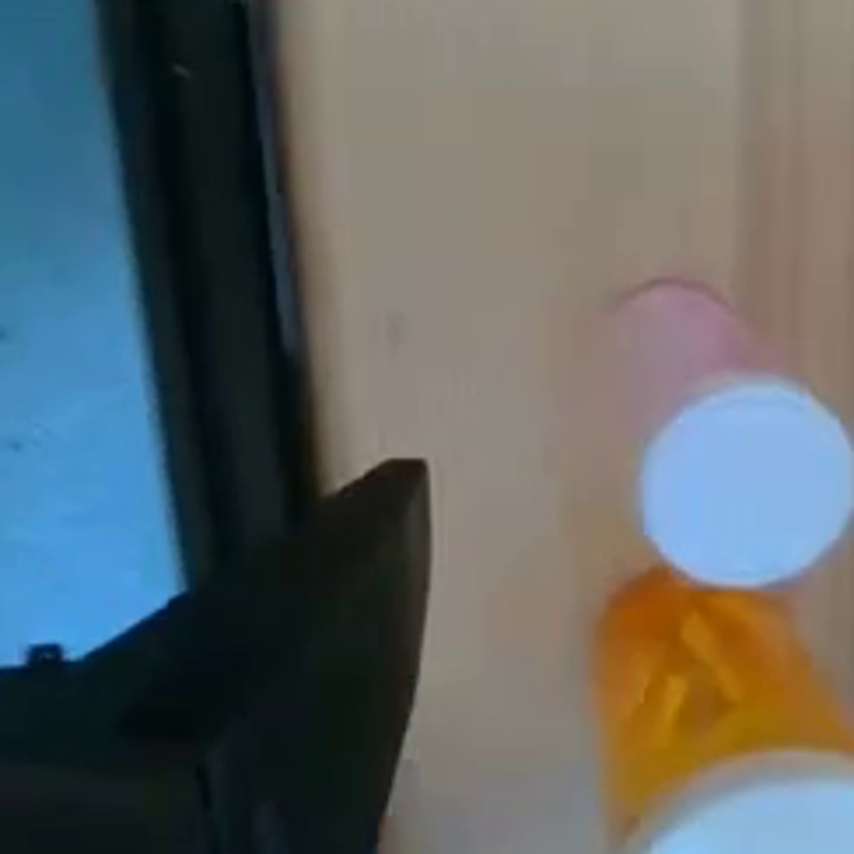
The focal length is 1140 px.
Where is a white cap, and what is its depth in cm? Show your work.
Position in the image: (747, 481)
Endpoints: (671, 562), (824, 409)
Size in the image = sqrt((824 - 671)^2 + (562 - 409)^2) = 216 px
True size: about 2.7 cm
Depth = focal length * true size / size in the image = 1140 * 2.7 / 216 = 14.2 cm
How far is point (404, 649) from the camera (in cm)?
8.8
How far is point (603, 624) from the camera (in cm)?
21.2
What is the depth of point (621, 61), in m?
0.188
